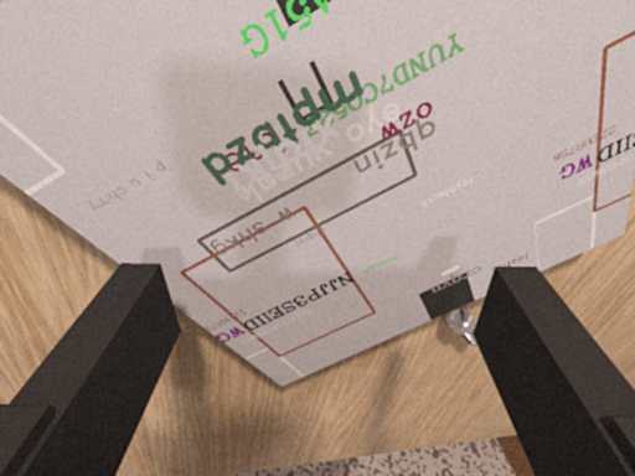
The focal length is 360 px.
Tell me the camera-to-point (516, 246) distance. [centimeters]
13.5 cm
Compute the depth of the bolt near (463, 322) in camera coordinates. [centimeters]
16.6 cm
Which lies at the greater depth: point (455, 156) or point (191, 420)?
point (191, 420)
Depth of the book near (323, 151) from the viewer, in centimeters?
9.6 cm
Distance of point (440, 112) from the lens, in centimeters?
9.5 cm
